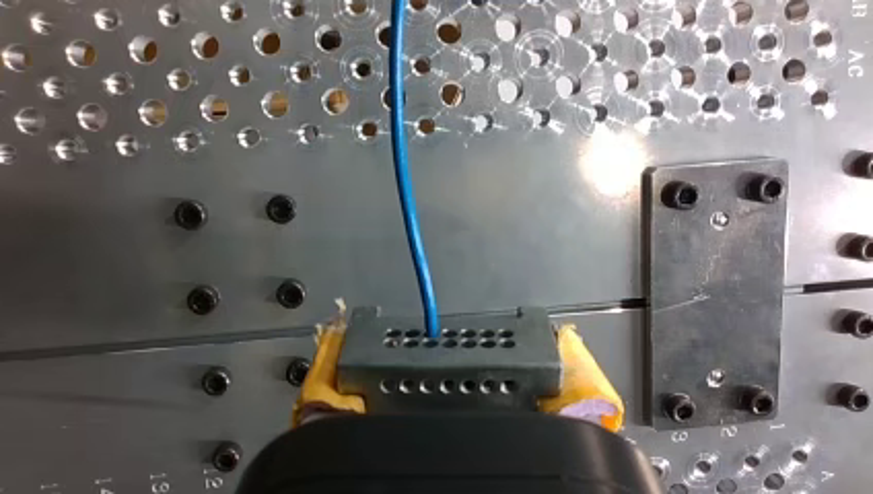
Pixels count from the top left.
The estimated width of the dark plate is 5.1 cm.
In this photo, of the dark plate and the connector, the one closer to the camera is the connector.
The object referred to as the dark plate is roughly 10.0 cm long.
